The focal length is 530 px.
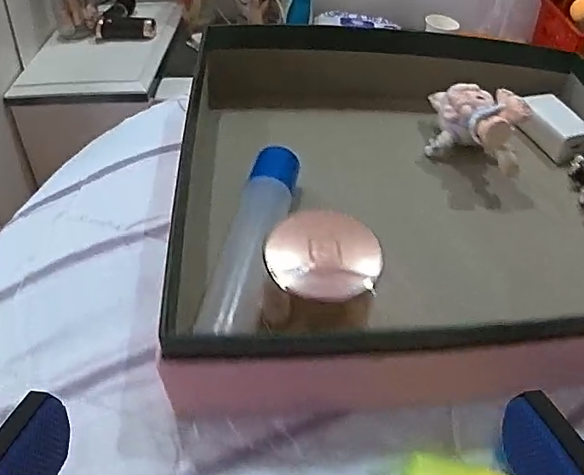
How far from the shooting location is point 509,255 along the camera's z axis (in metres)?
0.269

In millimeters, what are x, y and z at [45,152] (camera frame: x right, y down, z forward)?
(-495, -172, 965)

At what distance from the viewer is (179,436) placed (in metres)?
0.197

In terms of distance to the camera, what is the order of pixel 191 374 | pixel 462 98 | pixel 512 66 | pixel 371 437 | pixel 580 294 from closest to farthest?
pixel 191 374 → pixel 371 437 → pixel 580 294 → pixel 462 98 → pixel 512 66

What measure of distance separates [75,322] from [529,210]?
26.0cm

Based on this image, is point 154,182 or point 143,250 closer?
point 143,250

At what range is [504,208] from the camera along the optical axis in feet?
0.968

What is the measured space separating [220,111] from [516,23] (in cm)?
98.3

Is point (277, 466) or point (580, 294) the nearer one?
point (277, 466)

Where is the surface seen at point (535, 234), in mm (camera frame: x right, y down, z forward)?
(141, -2, 281)

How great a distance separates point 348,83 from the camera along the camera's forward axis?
1.139ft

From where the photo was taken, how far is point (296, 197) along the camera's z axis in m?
0.291

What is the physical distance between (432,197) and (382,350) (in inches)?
5.70

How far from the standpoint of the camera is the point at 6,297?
9.27 inches

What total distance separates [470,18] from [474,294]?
1074 millimetres

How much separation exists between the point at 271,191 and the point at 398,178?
0.090m

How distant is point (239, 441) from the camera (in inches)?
7.80

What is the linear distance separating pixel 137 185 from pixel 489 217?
0.670ft

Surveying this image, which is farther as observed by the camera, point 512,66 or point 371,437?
point 512,66

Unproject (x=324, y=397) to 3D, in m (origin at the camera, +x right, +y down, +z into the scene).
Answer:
(0.013, 0.062, 0.197)

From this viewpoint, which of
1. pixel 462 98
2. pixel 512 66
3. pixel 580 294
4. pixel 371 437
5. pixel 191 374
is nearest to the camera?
pixel 191 374

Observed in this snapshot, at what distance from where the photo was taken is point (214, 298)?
219 mm

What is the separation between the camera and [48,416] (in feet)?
0.318
